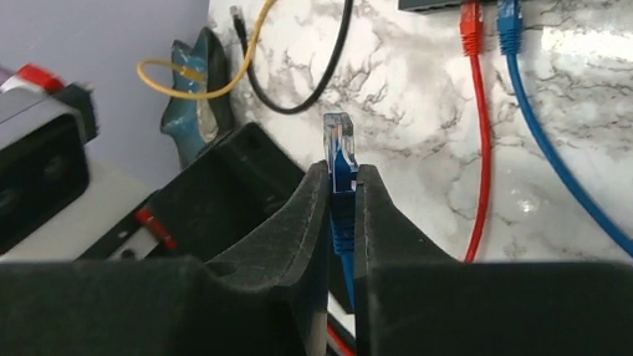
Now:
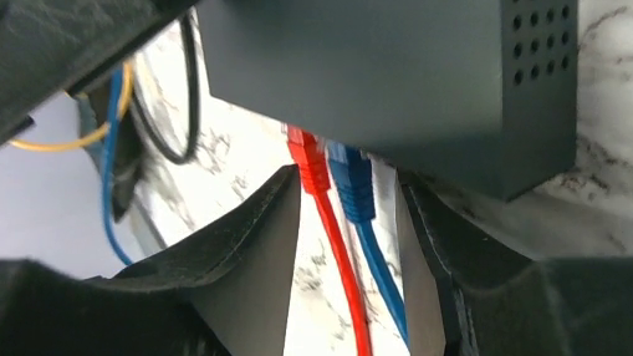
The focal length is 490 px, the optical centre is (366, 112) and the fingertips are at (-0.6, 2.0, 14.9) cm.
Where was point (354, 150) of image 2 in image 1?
[517, 4]
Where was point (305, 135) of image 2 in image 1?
[477, 9]
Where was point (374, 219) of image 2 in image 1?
[519, 53]
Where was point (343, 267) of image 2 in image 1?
[481, 107]
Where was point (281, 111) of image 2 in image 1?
out of view
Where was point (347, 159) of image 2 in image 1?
[513, 12]
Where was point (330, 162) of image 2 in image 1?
[500, 18]
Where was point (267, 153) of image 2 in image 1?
[415, 62]
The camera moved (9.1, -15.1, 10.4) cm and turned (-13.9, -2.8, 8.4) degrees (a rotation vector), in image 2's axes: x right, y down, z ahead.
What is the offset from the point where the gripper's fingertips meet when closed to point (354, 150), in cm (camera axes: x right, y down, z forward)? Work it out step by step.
Same point in image 1: (517, 4)
Lens distortion: small
Without the rotation = (517, 4) rotated by (13.9, 2.8, -8.4) degrees = (531, -159)
Parallax in y = -159 - 150 = -309 px
Pixels from centre = -159 - 112 = -271 px
Depth = (focal length × move down - pixels from centre × move ahead) / parallax = (490 × (-15.1) - (-271) × 10.4) / (-309) = (-7399 - (-2818.4)) / (-309) = -4580.6 / (-309) = 14.8 cm
Right of the camera = (x - centre x) × depth / focal length = (354 - 366) × 14.8 / 490 = -0.4 cm
Down from the camera = (y - centre y) × depth / focal length = (150 - 112) × 14.8 / 490 = 1.1 cm
From the fingertips = (right, down, depth) - fingertips = (-0.4, 1.1, 14.8) - (-0.6, 2.0, 14.9) = (0.2, -0.9, -0.1) cm
Between the fingers? maybe
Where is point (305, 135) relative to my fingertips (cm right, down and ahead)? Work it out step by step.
Same point in image 1: (477, 9)
Lens distortion: small
Without the rotation = (477, 9) rotated by (13.9, 2.8, -8.4) degrees = (487, -146)
Parallax in y = -146 - 135 = -281 px
Pixels from centre = -146 - 112 = -258 px
Depth = (focal length × move down - pixels from centre × move ahead) / parallax = (490 × (-15.1) - (-258) × 10.4) / (-281) = (-7399 - (-2683.2)) / (-281) = -4715.8 / (-281) = 16.8 cm
Right of the camera = (x - centre x) × depth / focal length = (305 - 366) × 16.8 / 490 = -2.1 cm
Down from the camera = (y - centre y) × depth / focal length = (135 - 112) × 16.8 / 490 = 0.8 cm
From the fingertips = (right, down, depth) - fingertips = (-2.1, 0.8, 16.8) - (-0.6, 2.0, 14.9) = (-1.5, -1.2, 1.9) cm
Between the fingers? no
